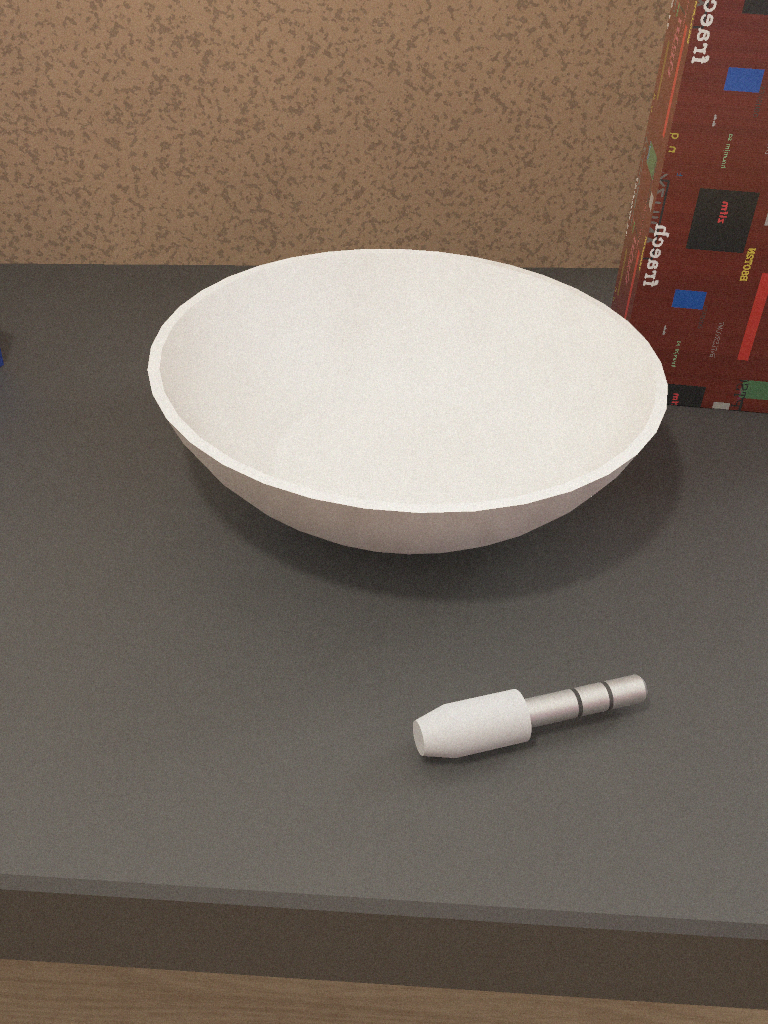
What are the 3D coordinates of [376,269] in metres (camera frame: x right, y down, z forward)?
(-0.002, -0.078, 0.327)

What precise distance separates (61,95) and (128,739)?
25.0 cm

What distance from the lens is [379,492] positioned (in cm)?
28.6

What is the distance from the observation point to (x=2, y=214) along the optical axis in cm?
38.6

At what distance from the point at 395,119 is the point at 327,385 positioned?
0.12 m

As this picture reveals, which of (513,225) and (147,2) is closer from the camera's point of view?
(147,2)

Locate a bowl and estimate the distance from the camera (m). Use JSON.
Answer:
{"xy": [406, 395], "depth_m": 0.326}

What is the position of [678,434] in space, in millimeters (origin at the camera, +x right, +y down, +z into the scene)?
(93, -25, 323)

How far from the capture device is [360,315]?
328 mm

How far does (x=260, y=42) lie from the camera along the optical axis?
0.36 metres

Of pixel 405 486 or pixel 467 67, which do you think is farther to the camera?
pixel 467 67

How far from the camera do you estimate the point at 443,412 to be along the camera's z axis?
1.048 feet

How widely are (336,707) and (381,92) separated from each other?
241mm

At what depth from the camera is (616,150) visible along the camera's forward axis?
0.39 m

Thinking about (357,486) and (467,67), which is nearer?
(357,486)

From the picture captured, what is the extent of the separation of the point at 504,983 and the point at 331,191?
0.949ft

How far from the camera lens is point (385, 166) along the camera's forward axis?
387 mm

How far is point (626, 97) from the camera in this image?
37.8 cm
